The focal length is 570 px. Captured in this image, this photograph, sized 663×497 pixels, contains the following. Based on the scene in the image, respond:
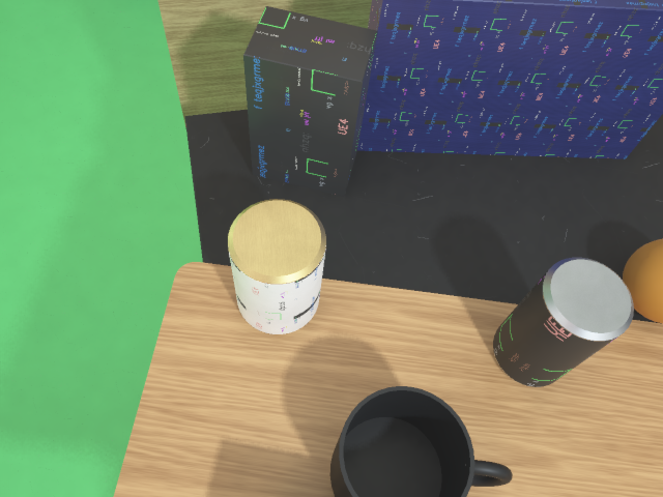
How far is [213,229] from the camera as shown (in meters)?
0.558

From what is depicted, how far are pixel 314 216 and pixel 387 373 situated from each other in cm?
15.7

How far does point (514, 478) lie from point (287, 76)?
372mm

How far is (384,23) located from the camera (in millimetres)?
475

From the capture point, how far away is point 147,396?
0.473 metres

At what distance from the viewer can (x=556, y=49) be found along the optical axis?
50.2 cm

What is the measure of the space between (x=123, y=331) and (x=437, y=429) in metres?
1.106

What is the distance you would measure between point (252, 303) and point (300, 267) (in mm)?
65

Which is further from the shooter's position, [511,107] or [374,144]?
[374,144]

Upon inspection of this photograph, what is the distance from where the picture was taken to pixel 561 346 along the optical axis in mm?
418

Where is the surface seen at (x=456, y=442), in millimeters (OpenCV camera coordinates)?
(90, 140, 413)

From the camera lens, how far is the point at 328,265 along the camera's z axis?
0.548 m

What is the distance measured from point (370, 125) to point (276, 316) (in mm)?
231

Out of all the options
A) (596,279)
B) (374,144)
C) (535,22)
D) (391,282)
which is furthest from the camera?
(374,144)

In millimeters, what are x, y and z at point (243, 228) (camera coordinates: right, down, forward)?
(-66, -15, 431)

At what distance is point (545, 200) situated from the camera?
604mm

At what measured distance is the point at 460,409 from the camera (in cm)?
48.6

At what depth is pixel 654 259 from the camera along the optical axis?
502 millimetres

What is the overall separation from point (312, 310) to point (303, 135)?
15.8cm

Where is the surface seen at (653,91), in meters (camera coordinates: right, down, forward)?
(0.308, -0.150, 0.549)

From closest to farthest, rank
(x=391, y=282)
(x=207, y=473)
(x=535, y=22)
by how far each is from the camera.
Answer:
(x=207, y=473)
(x=535, y=22)
(x=391, y=282)

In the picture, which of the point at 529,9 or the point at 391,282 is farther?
the point at 391,282
